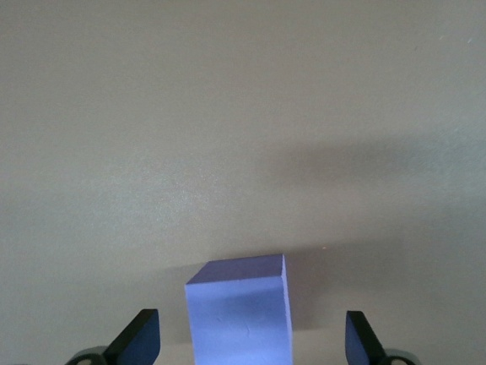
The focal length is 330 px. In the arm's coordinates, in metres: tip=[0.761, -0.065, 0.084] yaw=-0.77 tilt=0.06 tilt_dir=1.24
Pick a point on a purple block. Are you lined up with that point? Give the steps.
Purple block: at (237, 297)
Spot straight below the gripper: (256, 310)
Gap right in the image ≈ -0.010 m
Gap up in the image ≈ 0.008 m
Image right, in the arm's axes = (cos(yaw), sin(yaw)) = (cos(-0.77), sin(-0.77)) = (0.718, -0.696)
Image up, in the arm's axes = (-sin(yaw), cos(yaw)) = (0.696, 0.718)
Move = gap right × image right + gap up × image up = -0.010 × (0.718, -0.696) + 0.008 × (0.696, 0.718) = (-0.002, 0.013) m
Goal = tip + move = (0.761, -0.065) + (-0.002, 0.013) = (0.759, -0.052) m
Distance to move = √((-0.002)² + 0.013²) = 0.013 m
Lined up (within 0.02 m)? 0.013 < 0.02, so yes
